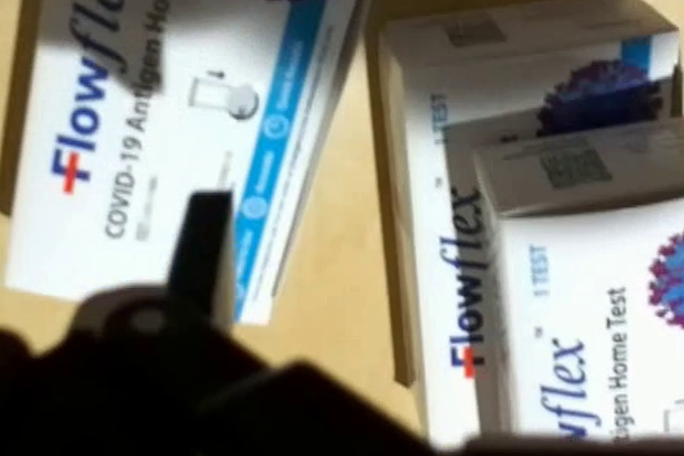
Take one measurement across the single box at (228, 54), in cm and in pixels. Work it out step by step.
Actual size ≈ 6.8 cm
Edges: (35, 21), (347, 75)
Size in pixels = sqrt((347 - 35)^2 + (75 - 21)^2) = 317 px
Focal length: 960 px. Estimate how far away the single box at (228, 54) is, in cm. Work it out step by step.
Distance from the camera = focal length * actual size / size in pixels = 960 * 6.8 / 317 = 20.6 cm
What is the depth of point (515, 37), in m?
0.224
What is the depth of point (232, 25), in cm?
20.3
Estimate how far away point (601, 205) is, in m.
0.195
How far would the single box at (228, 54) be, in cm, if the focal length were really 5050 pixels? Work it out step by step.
Distance from the camera = focal length * actual size / size in pixels = 5050 * 6.8 / 317 = 108.3 cm
